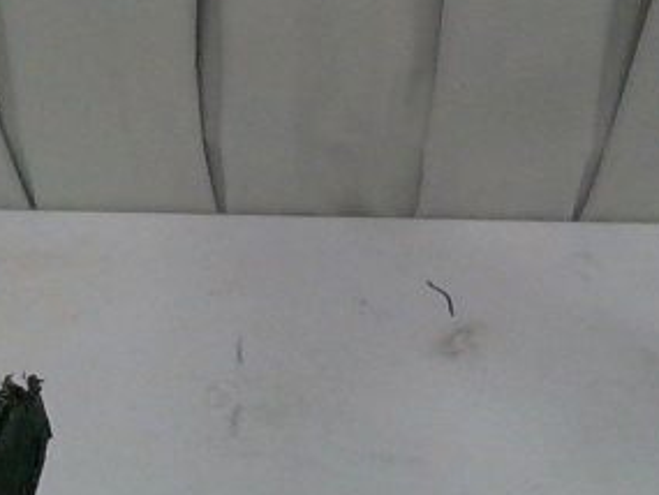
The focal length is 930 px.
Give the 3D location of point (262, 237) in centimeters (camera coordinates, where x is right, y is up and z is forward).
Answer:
(-4.3, 0.7, 59.2)

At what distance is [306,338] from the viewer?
0.515 m

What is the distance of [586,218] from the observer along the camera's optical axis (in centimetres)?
62.3

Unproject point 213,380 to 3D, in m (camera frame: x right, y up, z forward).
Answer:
(-0.060, -0.069, 0.485)

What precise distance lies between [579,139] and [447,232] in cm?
10.2

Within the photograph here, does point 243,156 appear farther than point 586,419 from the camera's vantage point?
Yes

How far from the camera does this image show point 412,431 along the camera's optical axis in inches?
18.18

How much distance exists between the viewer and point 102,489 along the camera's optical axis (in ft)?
1.389

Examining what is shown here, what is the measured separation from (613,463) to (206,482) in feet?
0.637

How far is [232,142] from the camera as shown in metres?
0.572

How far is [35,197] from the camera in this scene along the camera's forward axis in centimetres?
60.2

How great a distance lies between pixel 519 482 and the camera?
0.437 m

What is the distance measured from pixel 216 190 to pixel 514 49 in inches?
8.27

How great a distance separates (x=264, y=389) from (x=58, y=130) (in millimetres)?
213

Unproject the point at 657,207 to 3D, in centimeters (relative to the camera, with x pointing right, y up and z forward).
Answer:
(22.0, 2.7, 61.8)

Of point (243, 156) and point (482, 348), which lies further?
point (243, 156)

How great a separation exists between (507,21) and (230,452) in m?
0.275

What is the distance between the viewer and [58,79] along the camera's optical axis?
1.763ft

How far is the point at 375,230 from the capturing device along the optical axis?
1.982 feet

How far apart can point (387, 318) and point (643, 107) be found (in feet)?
0.668

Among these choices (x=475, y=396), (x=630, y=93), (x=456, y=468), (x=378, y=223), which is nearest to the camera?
(x=456, y=468)

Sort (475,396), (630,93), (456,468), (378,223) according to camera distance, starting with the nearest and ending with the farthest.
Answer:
(456,468)
(475,396)
(630,93)
(378,223)

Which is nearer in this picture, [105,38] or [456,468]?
[456,468]
